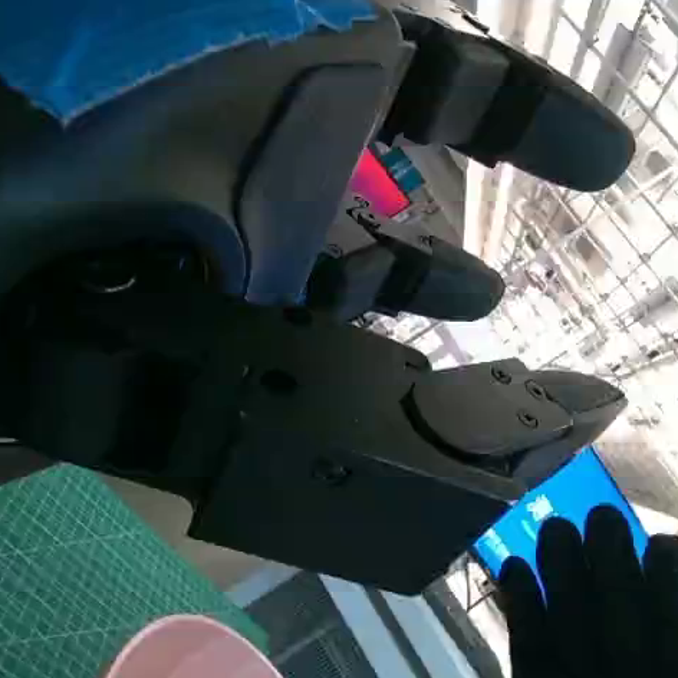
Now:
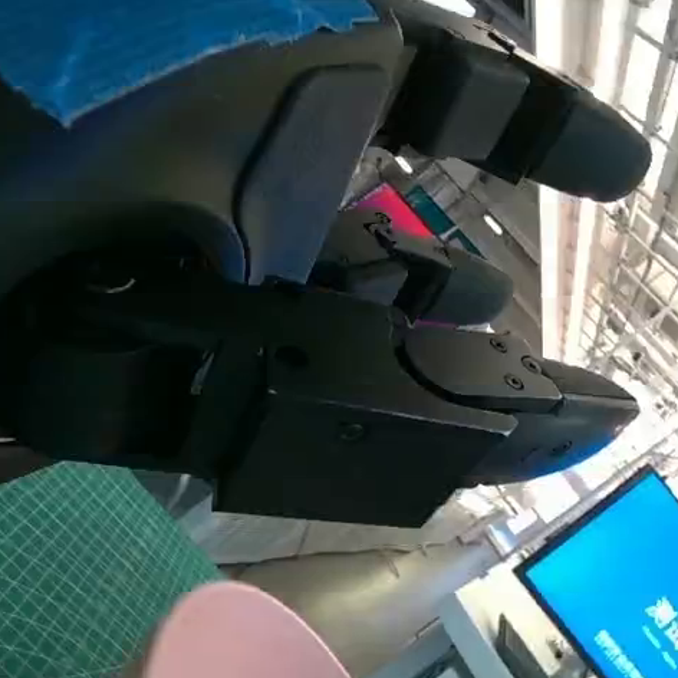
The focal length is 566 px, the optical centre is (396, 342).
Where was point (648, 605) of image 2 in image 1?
[529, 502]
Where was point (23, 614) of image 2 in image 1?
out of view
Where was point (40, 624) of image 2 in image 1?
out of view
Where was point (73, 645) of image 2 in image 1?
out of view
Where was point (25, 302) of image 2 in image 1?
on the gripper
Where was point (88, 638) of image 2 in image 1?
out of view
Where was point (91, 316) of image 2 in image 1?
on the gripper
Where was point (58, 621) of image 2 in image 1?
out of view
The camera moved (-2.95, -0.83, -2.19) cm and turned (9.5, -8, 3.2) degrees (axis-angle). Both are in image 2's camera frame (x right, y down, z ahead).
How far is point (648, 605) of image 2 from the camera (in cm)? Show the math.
Same point in image 1: (529, 502)
Lens distortion: small
Corrected for the turn = (529, 502) rotated by (-9.5, 8, -3.2) degrees = (641, 609)
Parallax in x = 641 − 648 = -7 px, too small to triangulate
Depth ≈ 111.9 cm
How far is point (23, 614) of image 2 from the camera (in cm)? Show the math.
Same point in image 1: out of view, so can't triangulate
Depth ≈ 28.1 cm
